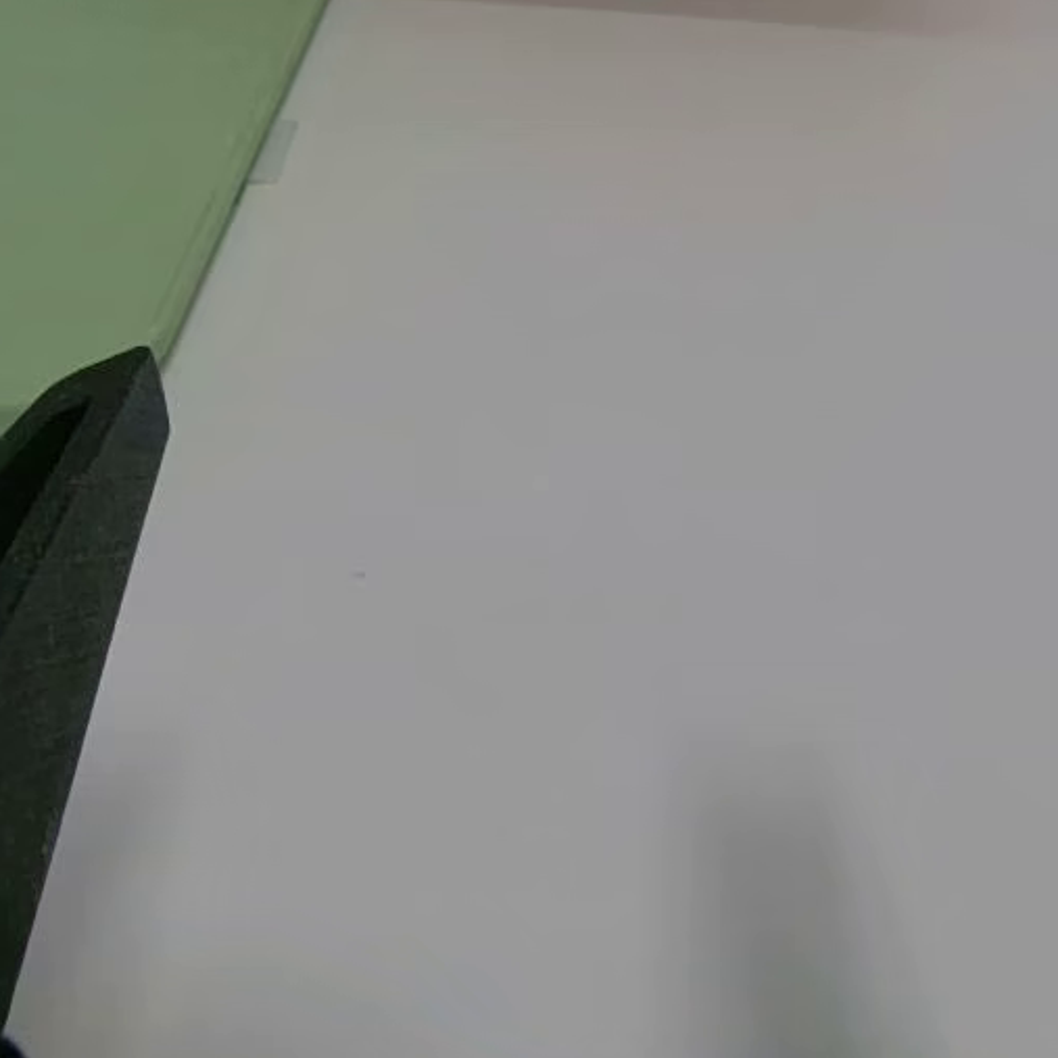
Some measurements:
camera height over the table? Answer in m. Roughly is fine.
0.19 meters.
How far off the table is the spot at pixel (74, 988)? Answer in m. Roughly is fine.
0.00 meters.
